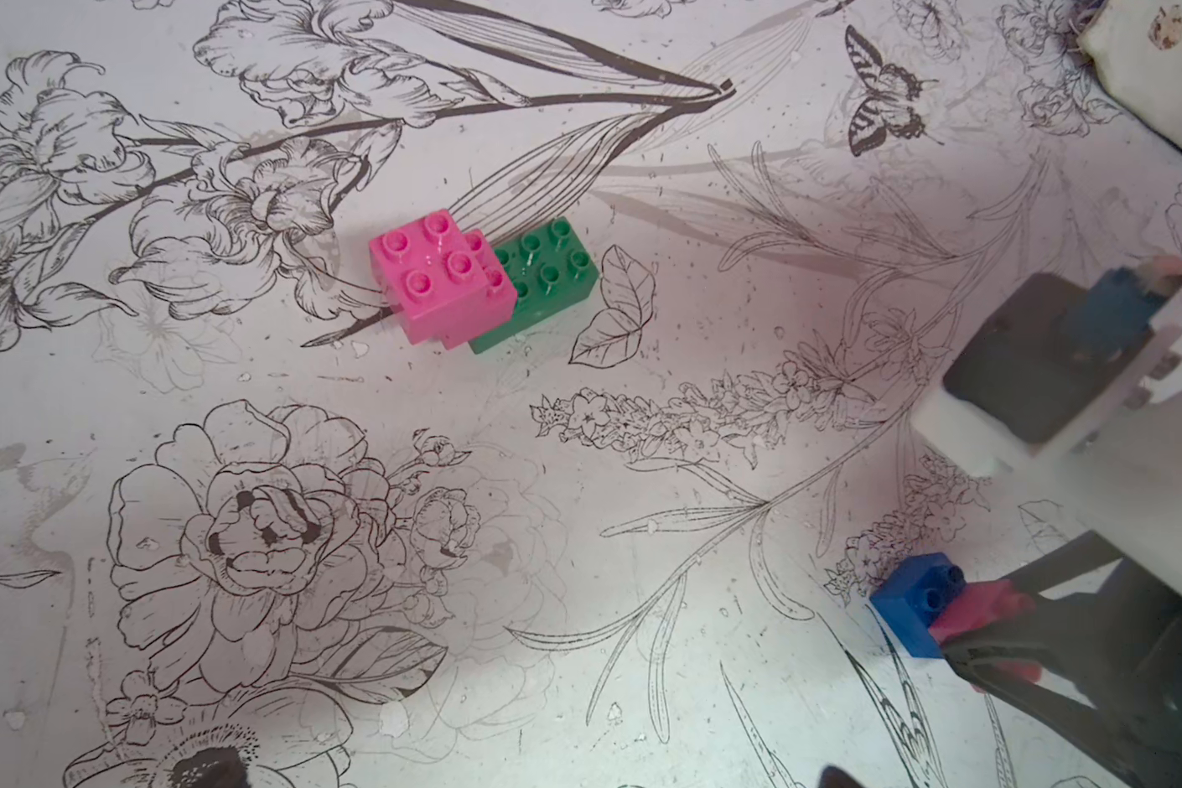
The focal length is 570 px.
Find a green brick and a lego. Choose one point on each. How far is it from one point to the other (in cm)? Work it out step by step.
Green brick: pixel (549, 263), depth ≈ 24.6 cm
Lego: pixel (923, 584), depth ≈ 24.5 cm
Gap across the image ≈ 20.9 cm
Depth gap = 24.6 - 24.5 = 0.1 cm
Straight-line distance = sqrt(gap across the image^2 + depth gap^2) = sqrt(20.9^2 + 0.1^2) = 20.9 cm
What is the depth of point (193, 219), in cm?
24.6
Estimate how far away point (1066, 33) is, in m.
0.382
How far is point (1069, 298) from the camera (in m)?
0.150
